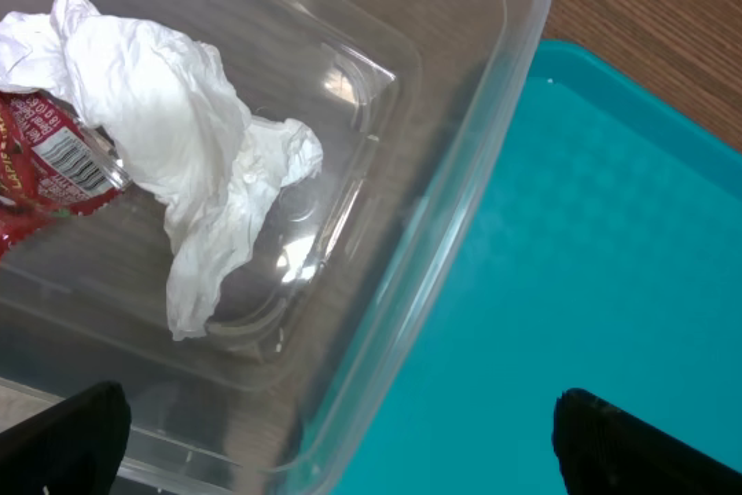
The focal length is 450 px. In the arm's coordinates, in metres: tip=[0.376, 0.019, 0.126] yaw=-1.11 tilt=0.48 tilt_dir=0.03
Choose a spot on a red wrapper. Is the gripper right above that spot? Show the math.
Red wrapper: pixel (19, 151)
Spot straight below the gripper: (285, 308)
Offset right in the image ~ -0.106 m
Offset up in the image ~ 0.068 m
Image right, in the arm's axes = (cos(yaw), sin(yaw)) = (cos(-1.11), sin(-1.11)) = (0.445, -0.896)
Image up, in the arm's axes = (-sin(yaw), cos(yaw)) = (0.896, 0.445)
Move = offset right * image right + offset up * image up = -0.106 * (0.445, -0.896) + 0.068 * (0.896, 0.445) = (0.014, 0.125) m
Goal = tip + move = (0.376, 0.019) + (0.014, 0.125) = (0.390, 0.144) m
Length of the move = sqrt(0.014**2 + 0.125**2) = 0.126 m
Lined up (within 0.02 m)? 0.126 >= 0.02, so no
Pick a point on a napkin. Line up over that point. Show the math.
Napkin: pixel (184, 131)
Spot straight below the gripper: (285, 308)
Offset right in the image ~ -0.042 m
Offset up in the image ~ 0.075 m
Image right, in the arm's axes = (cos(yaw), sin(yaw)) = (cos(-1.11), sin(-1.11)) = (0.445, -0.896)
Image up, in the arm's axes = (-sin(yaw), cos(yaw)) = (0.896, 0.445)
Move = offset right * image right + offset up * image up = -0.042 * (0.445, -0.896) + 0.075 * (0.896, 0.445) = (0.049, 0.071) m
Goal = tip + move = (0.376, 0.019) + (0.049, 0.071) = (0.425, 0.090) m
Length of the move = sqrt(0.049**2 + 0.071**2) = 0.086 m
Already lined up (within 0.02 m)? 0.086 >= 0.02, so no
